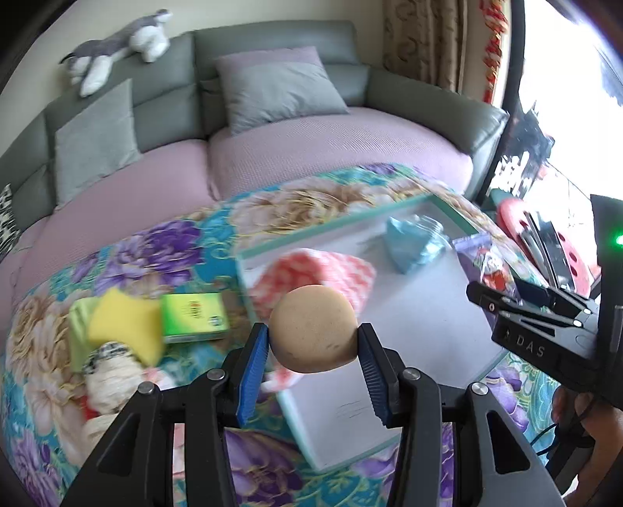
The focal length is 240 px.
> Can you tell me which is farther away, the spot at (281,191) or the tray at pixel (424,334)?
spot at (281,191)
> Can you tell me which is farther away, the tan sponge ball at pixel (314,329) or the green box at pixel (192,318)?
green box
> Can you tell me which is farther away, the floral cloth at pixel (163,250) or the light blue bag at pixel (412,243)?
floral cloth
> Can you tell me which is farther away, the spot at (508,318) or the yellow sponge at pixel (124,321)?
yellow sponge at pixel (124,321)
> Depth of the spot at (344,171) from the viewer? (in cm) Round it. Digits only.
44
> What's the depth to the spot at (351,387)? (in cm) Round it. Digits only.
19
